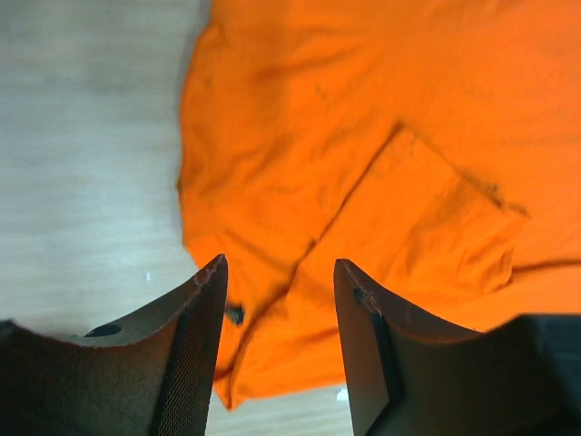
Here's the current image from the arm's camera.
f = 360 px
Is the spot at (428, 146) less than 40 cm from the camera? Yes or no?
Yes

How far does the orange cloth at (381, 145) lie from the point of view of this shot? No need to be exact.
Approx. 24 cm

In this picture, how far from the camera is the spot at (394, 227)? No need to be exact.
Approx. 27 cm

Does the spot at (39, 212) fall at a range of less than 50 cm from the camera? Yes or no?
Yes

